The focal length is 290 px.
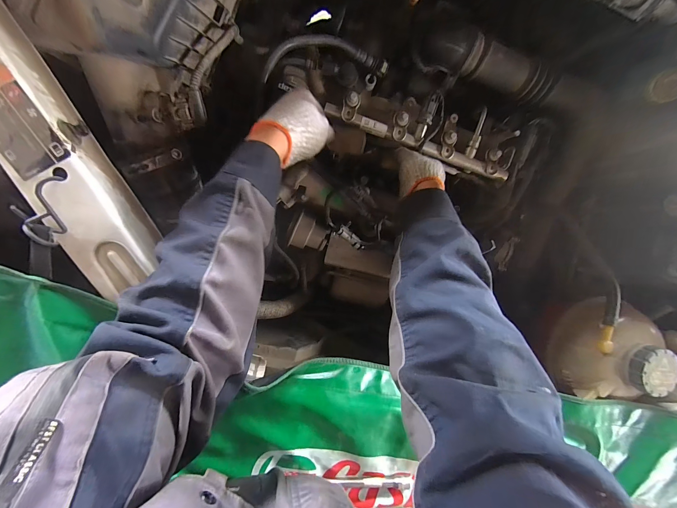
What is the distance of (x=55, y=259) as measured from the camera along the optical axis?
0.285 metres

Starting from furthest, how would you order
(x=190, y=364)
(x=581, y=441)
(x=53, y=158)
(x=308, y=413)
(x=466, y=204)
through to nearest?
1. (x=466, y=204)
2. (x=581, y=441)
3. (x=308, y=413)
4. (x=53, y=158)
5. (x=190, y=364)

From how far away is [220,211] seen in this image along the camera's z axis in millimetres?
286

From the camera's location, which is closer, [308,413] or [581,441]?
[308,413]

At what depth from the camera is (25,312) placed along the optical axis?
282 millimetres

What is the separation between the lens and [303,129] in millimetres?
335

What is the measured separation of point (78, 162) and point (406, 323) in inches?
13.98

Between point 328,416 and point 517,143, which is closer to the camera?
point 328,416

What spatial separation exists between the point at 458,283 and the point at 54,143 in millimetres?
404

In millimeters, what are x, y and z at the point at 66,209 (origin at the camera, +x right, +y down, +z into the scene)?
(-264, -44, 279)

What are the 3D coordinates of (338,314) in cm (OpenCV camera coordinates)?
(0.0, 11.9, 56.9)

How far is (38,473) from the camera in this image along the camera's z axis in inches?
5.86

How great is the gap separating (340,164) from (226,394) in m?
0.340

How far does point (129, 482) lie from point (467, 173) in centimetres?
55.8

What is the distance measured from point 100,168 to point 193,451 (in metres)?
0.296

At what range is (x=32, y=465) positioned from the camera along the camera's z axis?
0.481 feet

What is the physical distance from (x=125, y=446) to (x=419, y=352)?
22.8cm

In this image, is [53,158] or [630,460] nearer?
[53,158]

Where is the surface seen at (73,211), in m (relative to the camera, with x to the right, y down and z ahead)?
(-0.259, -0.042, 0.282)

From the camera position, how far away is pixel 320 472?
1.258 ft

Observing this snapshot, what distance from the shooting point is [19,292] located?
0.279 meters

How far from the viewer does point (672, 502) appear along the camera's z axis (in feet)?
1.485

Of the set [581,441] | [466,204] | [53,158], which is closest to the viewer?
[53,158]
